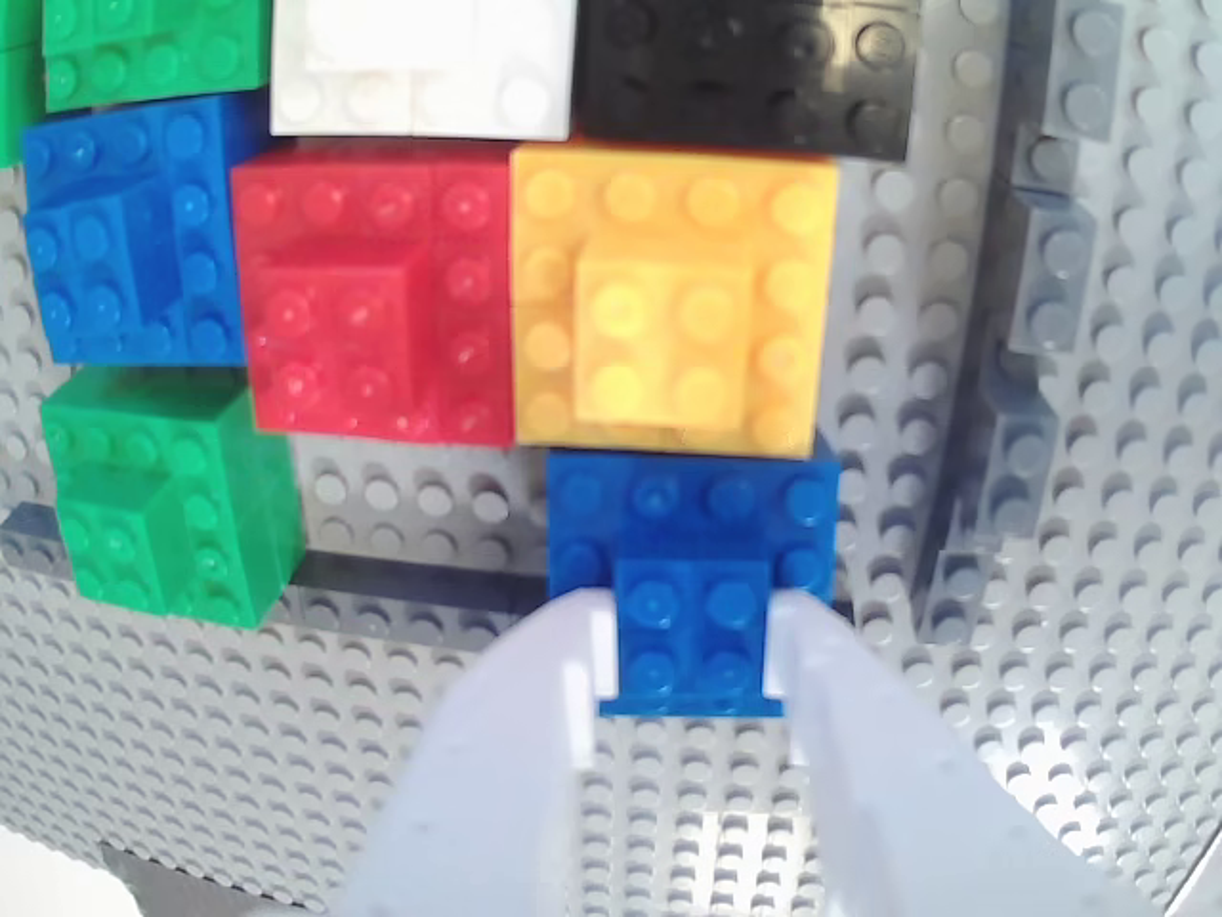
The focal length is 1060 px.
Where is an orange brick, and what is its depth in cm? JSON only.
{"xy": [673, 272], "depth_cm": 9.7}
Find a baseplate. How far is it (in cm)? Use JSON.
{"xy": [231, 755], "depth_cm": 17.5}
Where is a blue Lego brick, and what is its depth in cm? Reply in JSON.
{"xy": [142, 170], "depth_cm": 10.3}
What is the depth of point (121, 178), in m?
0.10
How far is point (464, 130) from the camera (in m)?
0.10
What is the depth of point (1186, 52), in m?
0.11
